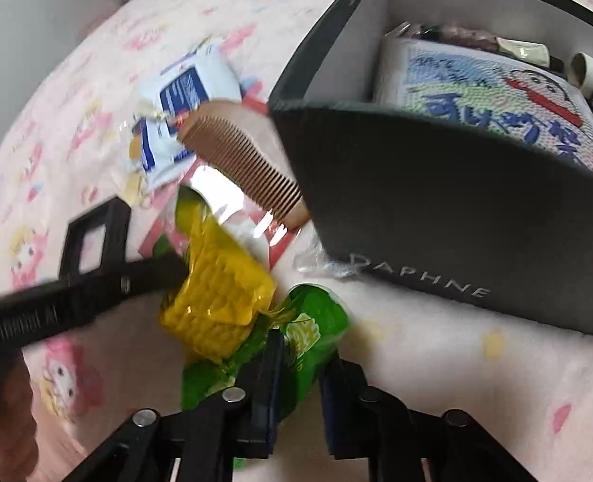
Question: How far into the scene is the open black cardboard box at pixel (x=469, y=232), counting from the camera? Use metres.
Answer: Roughly 0.078 m.

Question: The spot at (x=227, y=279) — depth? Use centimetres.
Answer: Roughly 12.7 cm.

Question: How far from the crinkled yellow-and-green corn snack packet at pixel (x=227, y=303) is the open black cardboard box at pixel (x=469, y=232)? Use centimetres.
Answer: Roughly 10.1 cm.

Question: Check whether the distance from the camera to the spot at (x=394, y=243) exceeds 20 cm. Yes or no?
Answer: No.

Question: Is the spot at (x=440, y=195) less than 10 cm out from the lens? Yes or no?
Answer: Yes.

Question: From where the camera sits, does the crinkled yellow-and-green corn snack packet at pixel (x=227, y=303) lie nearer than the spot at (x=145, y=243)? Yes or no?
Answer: Yes.

